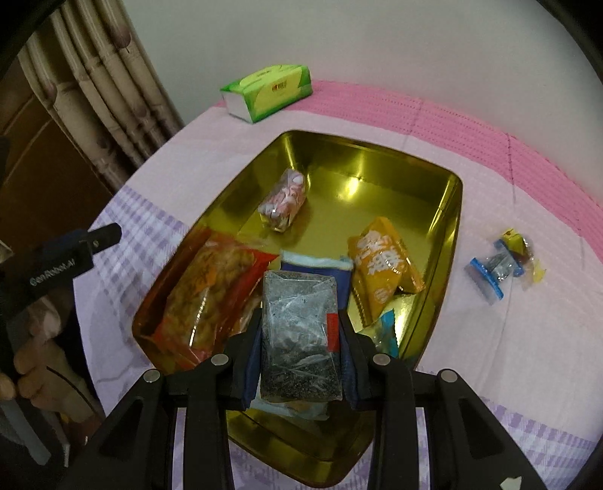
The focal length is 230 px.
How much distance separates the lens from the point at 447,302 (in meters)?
0.152

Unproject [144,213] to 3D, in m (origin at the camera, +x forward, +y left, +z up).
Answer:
(0.272, 0.218, 0.060)

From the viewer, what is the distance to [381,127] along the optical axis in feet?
0.875

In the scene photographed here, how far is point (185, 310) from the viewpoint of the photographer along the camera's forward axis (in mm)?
131

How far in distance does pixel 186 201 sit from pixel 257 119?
180 millimetres

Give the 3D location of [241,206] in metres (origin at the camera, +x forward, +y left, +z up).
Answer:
(0.205, 0.054, 0.046)

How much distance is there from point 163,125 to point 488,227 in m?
1.103

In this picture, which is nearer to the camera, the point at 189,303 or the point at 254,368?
the point at 254,368

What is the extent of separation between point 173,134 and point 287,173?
933 millimetres

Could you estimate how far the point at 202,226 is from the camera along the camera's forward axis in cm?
17.5

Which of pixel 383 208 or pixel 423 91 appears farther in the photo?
pixel 423 91

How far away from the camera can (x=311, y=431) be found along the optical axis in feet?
0.411

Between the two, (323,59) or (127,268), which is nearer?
(127,268)

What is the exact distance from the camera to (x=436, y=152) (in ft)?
0.751

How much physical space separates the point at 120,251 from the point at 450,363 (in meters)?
0.384

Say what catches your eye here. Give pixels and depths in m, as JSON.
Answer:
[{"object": "light blue wrapper", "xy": [386, 331], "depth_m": 0.134}, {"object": "pink-patterned sweet packet", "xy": [284, 203], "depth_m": 0.187}, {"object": "orange packet", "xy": [384, 269], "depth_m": 0.140}, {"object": "dark blue pack", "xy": [316, 265], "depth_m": 0.169}]

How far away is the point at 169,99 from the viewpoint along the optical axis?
703 mm

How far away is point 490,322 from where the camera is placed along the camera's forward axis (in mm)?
134
